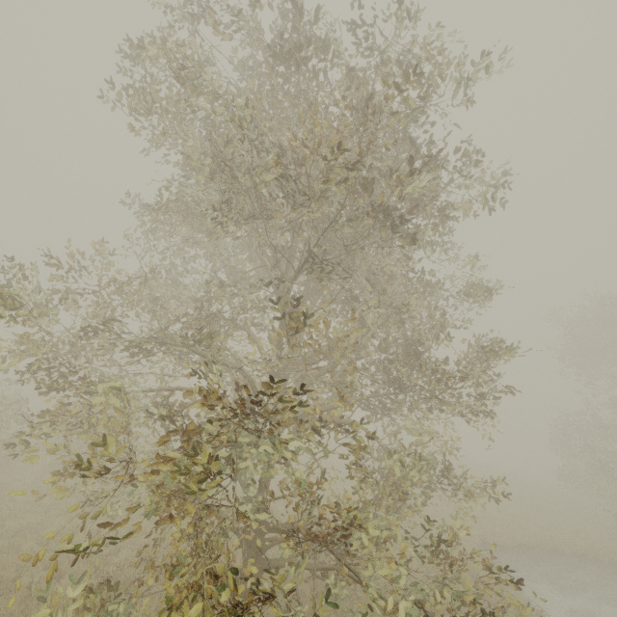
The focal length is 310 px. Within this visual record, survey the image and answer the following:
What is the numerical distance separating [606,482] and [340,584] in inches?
923

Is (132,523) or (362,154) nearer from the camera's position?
(362,154)

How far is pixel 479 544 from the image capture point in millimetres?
15945

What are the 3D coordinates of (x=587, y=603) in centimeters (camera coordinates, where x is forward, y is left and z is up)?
(1252, -1132, -1199)

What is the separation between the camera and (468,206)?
237 inches

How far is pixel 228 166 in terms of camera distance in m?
5.52

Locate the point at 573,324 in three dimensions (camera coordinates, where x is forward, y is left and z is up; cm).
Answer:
(2564, -2199, -132)

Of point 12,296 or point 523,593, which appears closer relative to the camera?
point 12,296

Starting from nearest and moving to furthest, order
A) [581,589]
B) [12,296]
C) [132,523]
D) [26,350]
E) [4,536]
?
[12,296] → [26,350] → [4,536] → [132,523] → [581,589]

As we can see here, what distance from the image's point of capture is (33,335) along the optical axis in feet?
19.7

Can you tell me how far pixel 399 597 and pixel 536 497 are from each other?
99.3 ft

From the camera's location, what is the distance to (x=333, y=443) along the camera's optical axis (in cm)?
3331

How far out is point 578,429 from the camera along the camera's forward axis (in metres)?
24.8

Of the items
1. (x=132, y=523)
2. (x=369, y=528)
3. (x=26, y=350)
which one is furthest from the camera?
(x=132, y=523)

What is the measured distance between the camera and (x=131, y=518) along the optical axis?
40.8ft

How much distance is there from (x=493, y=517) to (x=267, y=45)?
80.3 feet

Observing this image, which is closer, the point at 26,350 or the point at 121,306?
the point at 26,350

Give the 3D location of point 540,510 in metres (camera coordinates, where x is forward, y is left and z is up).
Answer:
(22.14, -16.64, -14.50)

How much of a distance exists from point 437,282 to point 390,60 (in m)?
5.25

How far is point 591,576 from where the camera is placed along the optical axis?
48.2 feet
